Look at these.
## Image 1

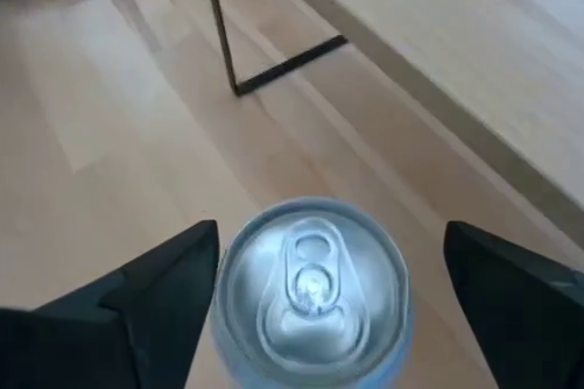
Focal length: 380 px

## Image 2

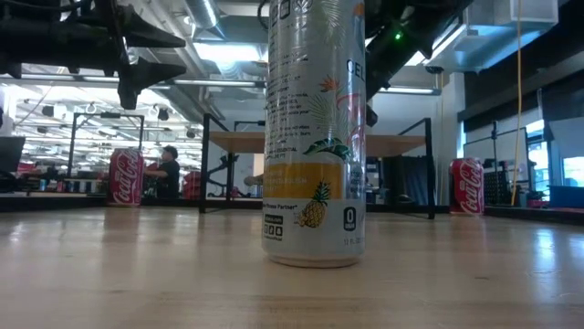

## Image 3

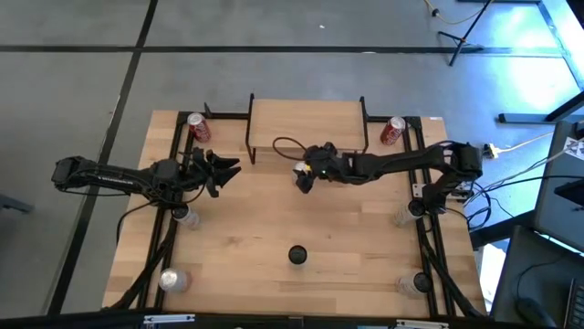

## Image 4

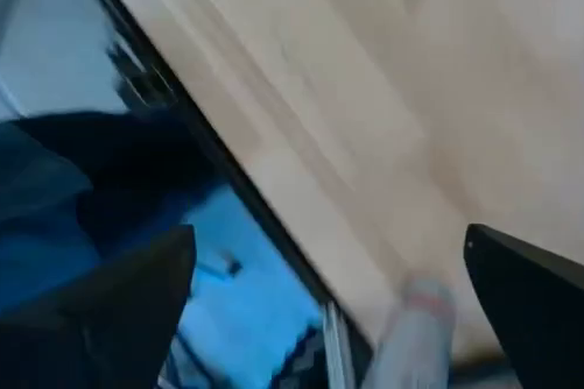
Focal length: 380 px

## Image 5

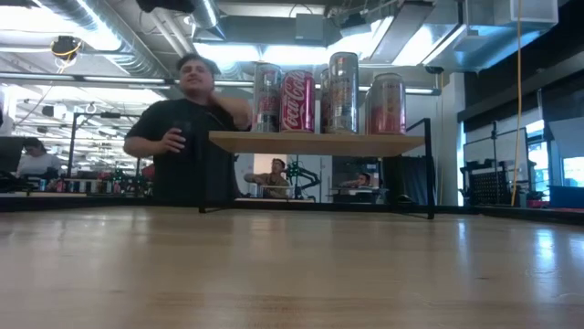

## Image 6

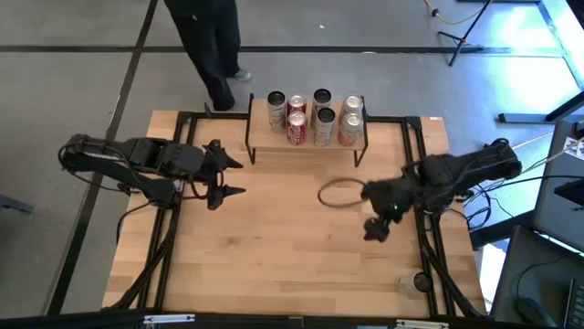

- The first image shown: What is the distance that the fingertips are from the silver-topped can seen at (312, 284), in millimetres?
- about 13 mm
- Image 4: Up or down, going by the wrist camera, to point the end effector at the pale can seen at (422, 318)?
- down
